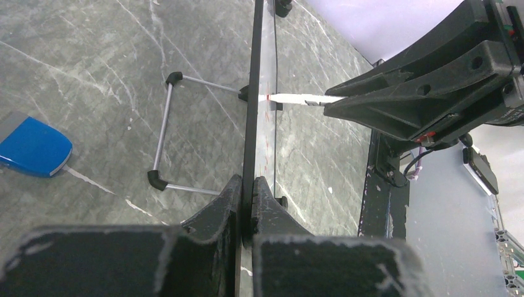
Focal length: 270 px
- How much do the fingers need to go left or right to get in line with the blue eraser?
A. 19 cm to the left
B. 19 cm to the right
- A
- Ignoring left-right and up-down, how far ahead of the fingers along the approach axis is the blue eraser?
A. 4 cm
B. 3 cm
C. 6 cm
D. 2 cm
- C
